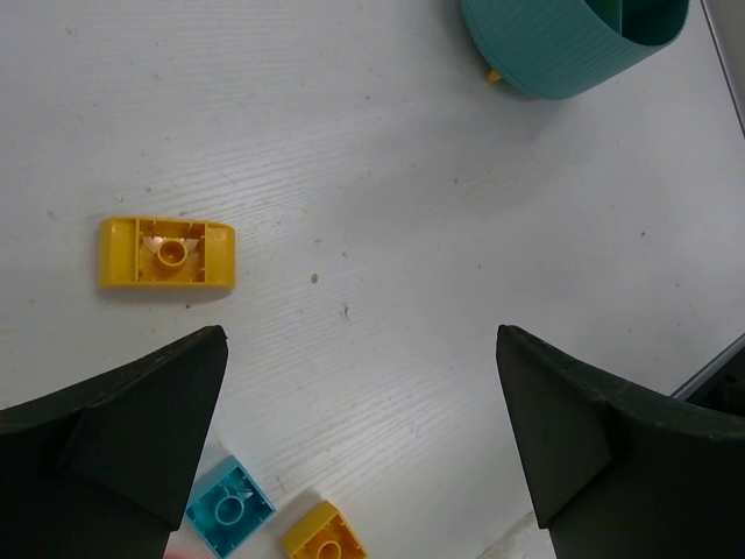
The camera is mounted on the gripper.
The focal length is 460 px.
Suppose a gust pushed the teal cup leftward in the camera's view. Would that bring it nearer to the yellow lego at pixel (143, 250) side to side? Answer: Yes
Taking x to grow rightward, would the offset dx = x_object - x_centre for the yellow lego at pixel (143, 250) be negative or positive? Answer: Negative
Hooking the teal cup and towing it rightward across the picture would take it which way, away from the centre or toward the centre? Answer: Away from the centre
